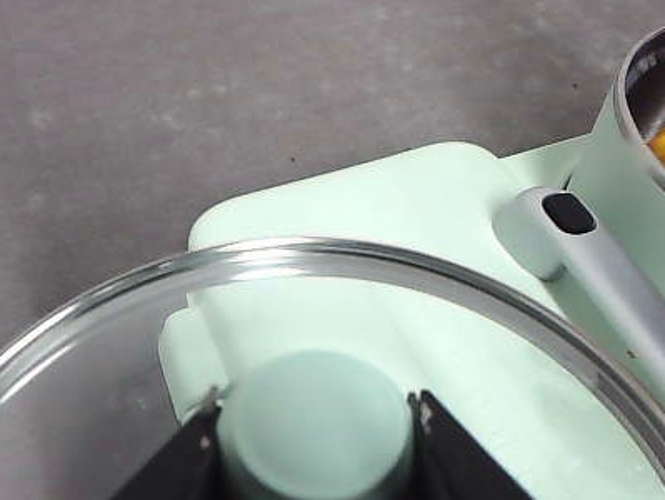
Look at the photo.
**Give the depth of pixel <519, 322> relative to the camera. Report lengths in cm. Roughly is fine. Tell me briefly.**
Roughly 17cm.

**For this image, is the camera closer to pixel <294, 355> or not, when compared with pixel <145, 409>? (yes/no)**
Yes

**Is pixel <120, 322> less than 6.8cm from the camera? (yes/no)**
No

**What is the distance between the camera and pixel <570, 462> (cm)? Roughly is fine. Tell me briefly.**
The depth is 16cm.

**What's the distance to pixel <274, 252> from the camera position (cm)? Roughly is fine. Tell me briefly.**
18cm from the camera.

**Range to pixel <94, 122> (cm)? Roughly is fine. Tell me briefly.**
Around 49cm.

